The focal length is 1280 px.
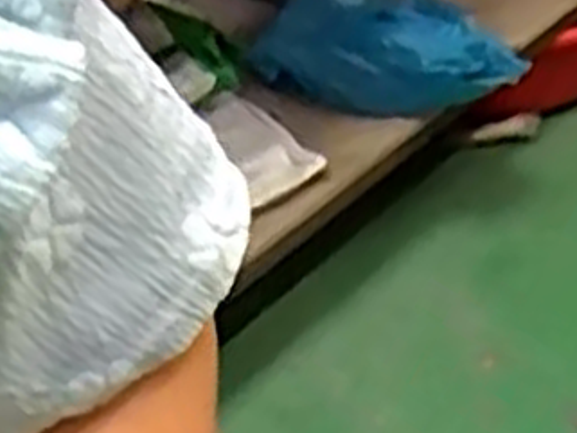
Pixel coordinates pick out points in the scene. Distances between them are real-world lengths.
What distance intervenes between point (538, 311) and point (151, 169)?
114.5 centimetres

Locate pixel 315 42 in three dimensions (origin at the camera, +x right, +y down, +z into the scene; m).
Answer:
(0.030, -0.195, 1.430)

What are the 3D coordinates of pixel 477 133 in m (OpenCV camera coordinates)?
(0.248, -0.109, 1.673)

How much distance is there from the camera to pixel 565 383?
1.365 metres

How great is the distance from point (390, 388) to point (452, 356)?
0.259ft

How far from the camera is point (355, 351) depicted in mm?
1404

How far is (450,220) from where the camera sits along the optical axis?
1.510m

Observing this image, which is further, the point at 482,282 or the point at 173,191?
the point at 482,282

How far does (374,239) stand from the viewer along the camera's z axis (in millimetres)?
1506

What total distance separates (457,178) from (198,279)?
50.64 inches

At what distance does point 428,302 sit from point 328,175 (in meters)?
0.208

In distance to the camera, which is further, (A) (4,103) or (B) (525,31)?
(B) (525,31)

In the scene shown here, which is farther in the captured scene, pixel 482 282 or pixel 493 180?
pixel 493 180

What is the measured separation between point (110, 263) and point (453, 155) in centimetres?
135.1

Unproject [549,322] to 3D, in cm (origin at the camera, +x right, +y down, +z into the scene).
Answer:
(29.0, 11.8, 141.3)

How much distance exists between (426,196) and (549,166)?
0.226 m

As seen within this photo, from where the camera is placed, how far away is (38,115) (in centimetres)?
24.6

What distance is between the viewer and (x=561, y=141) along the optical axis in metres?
1.684

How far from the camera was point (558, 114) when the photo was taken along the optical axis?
5.539 ft

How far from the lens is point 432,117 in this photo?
1360mm

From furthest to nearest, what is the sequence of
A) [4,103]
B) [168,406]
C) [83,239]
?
[168,406] > [83,239] > [4,103]

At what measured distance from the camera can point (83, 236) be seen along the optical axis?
32.0 centimetres

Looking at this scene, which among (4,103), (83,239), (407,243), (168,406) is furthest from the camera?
(407,243)
